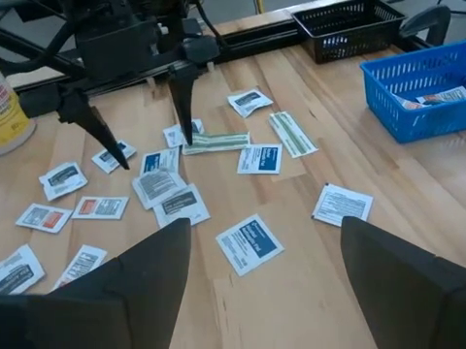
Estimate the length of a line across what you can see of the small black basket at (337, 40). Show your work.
Actual size ≈ 15.9 cm
Edges: (305, 38), (404, 16)
Size in the image = √((404 − 305)² + (38 − 16)²) = 101 px
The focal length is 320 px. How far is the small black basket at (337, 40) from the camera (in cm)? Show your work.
Depth = focal length × actual size / size in the image = 320 × 15.9 / 101 = 50.4 cm
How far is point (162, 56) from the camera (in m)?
0.303
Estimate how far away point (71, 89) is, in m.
0.274
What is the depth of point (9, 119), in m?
0.449
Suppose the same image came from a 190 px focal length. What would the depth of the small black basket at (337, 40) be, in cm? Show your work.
Depth = focal length × actual size / size in the image = 190 × 15.9 / 101 = 29.9 cm
